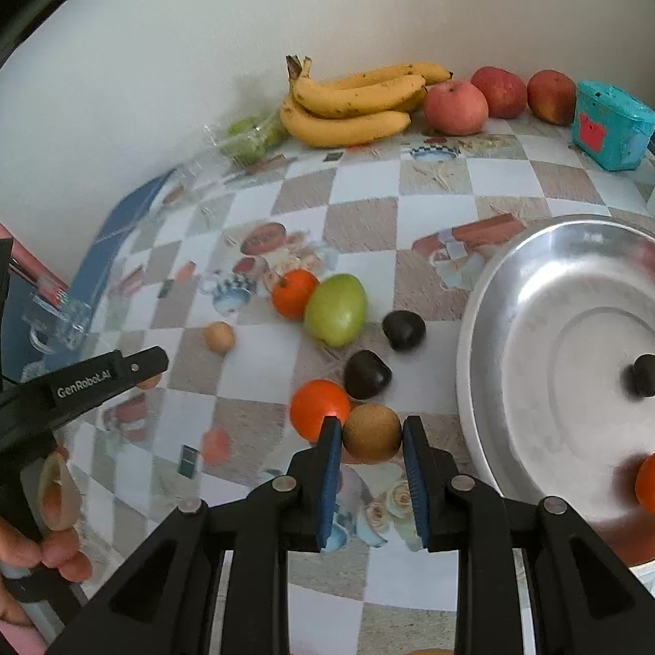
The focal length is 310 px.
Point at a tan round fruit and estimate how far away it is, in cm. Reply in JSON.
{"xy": [371, 433], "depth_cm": 11.3}
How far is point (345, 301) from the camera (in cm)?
18.6
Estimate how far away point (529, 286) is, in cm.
18.5
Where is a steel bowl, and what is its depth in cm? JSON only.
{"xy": [578, 297], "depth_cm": 17.9}
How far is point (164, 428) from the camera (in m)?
0.22
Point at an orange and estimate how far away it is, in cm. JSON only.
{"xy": [320, 399], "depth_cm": 16.6}
